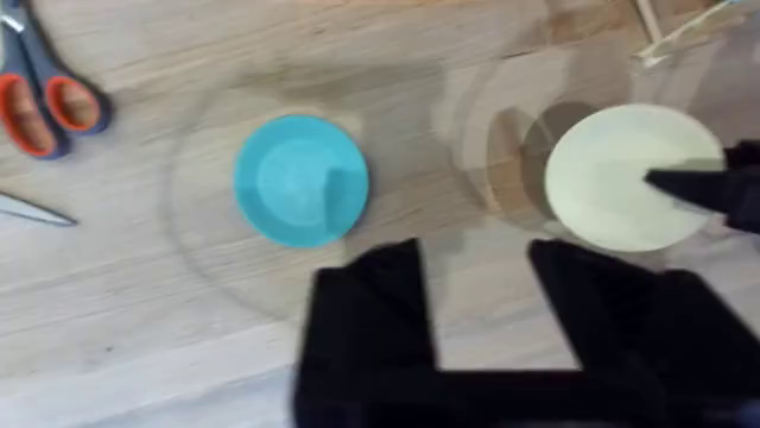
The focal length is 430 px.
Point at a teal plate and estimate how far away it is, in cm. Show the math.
Pixel: (301, 180)
Endpoints: (233, 180), (369, 180)
Size in pixels = 369 - 233 = 136 px
Real size ≈ 11.7 cm
Distance from the camera = focal length × real size / size in pixels = 430 × 11.7 / 136 = 37.0 cm
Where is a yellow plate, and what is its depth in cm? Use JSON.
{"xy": [624, 176], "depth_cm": 32.6}
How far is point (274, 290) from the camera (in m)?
0.398
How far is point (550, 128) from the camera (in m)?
0.400
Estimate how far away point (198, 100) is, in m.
0.361
